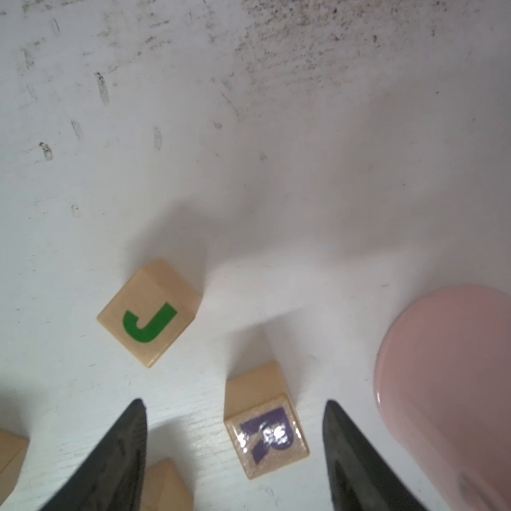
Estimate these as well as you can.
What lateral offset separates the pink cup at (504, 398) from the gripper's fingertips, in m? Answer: 0.083 meters right
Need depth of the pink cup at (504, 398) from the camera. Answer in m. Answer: About 0.089 meters
